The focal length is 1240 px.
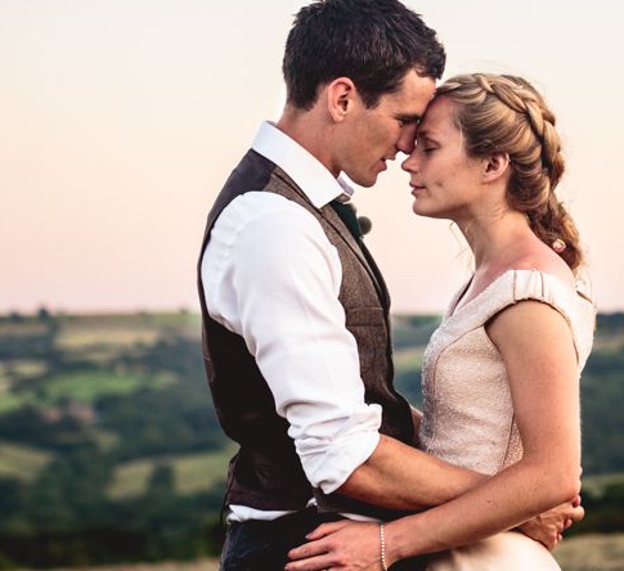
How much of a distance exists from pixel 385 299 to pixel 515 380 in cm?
31

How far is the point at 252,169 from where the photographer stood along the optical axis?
2473mm

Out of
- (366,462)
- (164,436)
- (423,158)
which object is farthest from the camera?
(164,436)

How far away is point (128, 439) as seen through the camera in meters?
57.1

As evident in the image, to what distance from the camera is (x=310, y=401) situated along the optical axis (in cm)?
221

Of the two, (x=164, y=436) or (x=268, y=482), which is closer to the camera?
(x=268, y=482)

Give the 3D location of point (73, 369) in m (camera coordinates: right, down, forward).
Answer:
(-12.18, 4.32, 64.14)

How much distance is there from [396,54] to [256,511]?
955mm

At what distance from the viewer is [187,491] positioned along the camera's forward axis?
4570 cm

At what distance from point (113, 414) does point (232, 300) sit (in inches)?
2272

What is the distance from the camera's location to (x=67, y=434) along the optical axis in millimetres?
55409

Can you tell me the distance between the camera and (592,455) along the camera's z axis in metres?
52.3

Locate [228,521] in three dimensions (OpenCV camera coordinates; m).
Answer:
(-0.17, 0.49, 2.57)

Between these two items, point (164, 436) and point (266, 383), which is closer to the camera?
point (266, 383)

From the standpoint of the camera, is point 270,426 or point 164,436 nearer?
point 270,426

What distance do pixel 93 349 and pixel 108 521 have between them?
20.6m

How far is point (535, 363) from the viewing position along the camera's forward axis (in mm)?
2367

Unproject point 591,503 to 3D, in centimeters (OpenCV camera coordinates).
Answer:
(625, 488, 2754)

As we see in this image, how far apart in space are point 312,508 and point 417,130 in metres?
0.85

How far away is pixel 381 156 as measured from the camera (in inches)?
104

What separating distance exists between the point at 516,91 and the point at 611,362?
60.7 metres

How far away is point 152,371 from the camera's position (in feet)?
204

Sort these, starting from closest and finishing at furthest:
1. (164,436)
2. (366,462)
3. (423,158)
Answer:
(366,462) → (423,158) → (164,436)
